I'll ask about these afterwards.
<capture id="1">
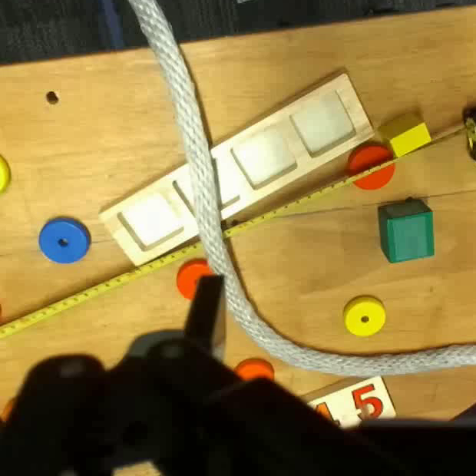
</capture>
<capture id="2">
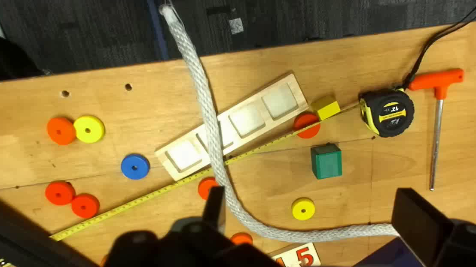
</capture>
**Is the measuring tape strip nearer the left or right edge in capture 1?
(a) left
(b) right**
(a) left

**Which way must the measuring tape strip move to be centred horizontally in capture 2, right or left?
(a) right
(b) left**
(a) right

